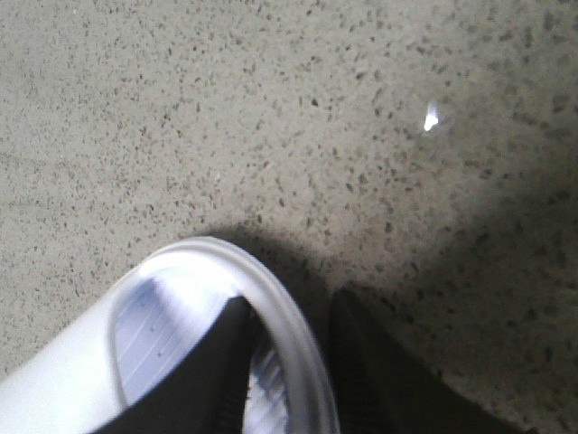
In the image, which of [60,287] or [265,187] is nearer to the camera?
[265,187]

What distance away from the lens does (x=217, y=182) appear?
0.537ft

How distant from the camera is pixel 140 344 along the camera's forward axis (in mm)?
146

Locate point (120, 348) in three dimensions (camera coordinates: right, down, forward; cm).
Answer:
(-5.7, 4.7, 14.7)

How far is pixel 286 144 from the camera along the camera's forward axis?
0.480 ft

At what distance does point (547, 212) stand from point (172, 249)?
0.107m

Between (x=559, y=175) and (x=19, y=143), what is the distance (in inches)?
10.78

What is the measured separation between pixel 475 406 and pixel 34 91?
10.78 inches

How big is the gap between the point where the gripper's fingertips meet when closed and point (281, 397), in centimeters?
1.9

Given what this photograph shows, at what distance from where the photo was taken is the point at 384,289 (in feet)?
0.402

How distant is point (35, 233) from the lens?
0.242 meters

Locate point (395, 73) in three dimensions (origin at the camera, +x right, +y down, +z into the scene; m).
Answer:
(0.029, -0.038, 0.126)

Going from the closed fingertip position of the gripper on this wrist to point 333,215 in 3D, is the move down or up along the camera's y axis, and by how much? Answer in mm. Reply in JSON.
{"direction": "up", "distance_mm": 29}

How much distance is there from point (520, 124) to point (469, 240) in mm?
30

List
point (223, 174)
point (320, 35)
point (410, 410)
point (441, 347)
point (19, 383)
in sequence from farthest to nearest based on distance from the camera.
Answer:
point (19, 383) > point (223, 174) > point (320, 35) > point (441, 347) > point (410, 410)

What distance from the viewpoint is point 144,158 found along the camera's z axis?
0.626 ft

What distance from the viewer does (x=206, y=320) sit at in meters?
0.135

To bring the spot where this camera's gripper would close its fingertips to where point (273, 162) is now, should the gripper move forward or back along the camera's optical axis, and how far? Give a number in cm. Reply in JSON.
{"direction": "forward", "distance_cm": 3.2}

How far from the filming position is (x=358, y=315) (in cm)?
9.9

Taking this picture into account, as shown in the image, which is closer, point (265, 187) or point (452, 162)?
point (452, 162)

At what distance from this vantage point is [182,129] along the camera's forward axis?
17.7cm

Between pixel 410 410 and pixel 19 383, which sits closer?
pixel 410 410

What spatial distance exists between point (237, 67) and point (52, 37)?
14.7 centimetres

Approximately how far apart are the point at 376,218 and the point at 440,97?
1.44 inches

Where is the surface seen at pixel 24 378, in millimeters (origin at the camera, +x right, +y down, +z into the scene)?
(-132, 84, 220)

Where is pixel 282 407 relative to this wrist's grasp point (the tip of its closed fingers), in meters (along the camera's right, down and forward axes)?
(-0.003, 0.022, 0.002)

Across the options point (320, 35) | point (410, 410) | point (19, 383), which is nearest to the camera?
point (410, 410)
